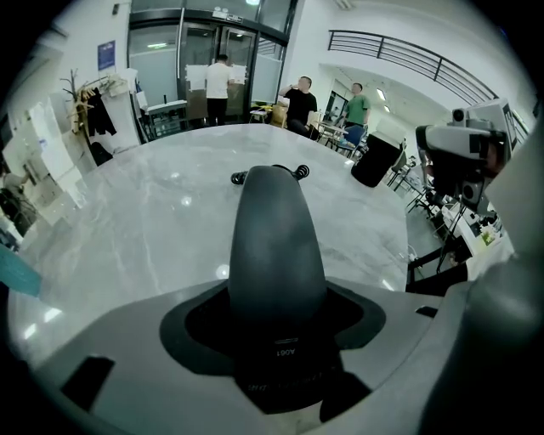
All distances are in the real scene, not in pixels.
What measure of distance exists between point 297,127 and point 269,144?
157.3cm

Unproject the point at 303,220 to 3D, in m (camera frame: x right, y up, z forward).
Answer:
(0.027, -0.003, 0.112)

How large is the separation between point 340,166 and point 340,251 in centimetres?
26.9

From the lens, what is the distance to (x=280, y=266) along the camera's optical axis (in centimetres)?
8.8

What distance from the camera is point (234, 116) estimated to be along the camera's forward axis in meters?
2.607

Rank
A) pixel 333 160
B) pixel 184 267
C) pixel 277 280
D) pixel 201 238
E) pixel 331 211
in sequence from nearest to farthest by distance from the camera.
1. pixel 277 280
2. pixel 184 267
3. pixel 201 238
4. pixel 331 211
5. pixel 333 160

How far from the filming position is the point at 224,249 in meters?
0.124

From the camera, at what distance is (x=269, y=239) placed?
98 millimetres

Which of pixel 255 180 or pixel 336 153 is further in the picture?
pixel 336 153

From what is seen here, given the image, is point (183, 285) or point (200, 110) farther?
point (200, 110)

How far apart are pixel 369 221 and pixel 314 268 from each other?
0.533 feet

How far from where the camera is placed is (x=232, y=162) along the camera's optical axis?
0.769 feet

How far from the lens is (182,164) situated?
0.212m

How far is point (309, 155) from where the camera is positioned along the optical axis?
1.040ft

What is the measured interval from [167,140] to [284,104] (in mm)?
3509

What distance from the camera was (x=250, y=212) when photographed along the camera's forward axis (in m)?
0.112

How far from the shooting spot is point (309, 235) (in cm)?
10.7

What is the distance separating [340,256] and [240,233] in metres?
0.117

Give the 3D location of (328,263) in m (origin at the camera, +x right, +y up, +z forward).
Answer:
(0.061, -0.051, 0.130)

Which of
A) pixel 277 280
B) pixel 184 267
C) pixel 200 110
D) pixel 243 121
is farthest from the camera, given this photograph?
pixel 243 121

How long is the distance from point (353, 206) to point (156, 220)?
299 millimetres

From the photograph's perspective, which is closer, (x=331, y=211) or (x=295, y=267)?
(x=295, y=267)

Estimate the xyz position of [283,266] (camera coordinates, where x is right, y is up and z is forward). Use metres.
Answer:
(0.008, -0.035, 0.088)
